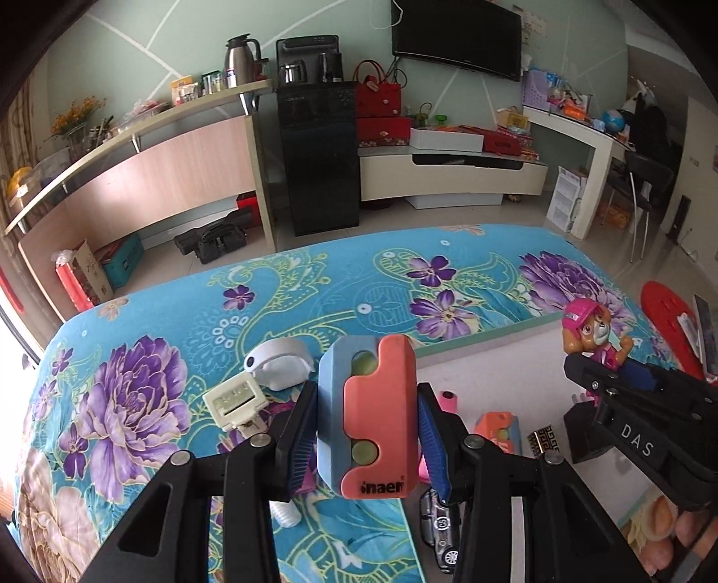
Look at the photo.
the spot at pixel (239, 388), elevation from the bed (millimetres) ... 22
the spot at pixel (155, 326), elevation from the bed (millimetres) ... 0
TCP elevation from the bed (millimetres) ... 100
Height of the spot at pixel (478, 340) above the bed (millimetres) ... 19
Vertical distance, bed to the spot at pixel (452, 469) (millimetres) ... 140
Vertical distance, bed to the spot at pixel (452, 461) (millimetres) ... 139
